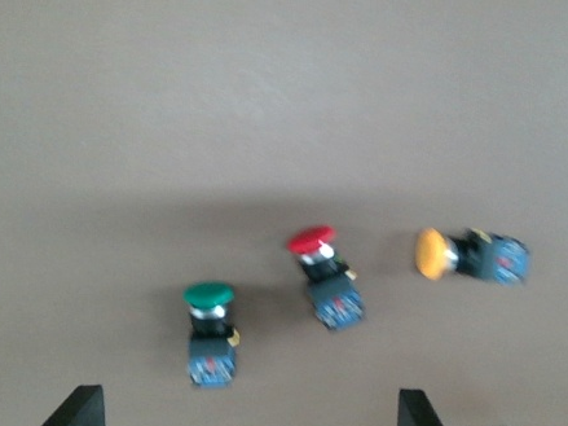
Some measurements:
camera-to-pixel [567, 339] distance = 43.3 centimeters
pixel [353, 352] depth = 42.5 centimeters
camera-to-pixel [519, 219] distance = 41.5 centimeters
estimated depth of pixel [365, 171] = 40.3 centimeters
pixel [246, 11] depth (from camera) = 38.2 centimeters
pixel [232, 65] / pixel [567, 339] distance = 36.9 centimeters
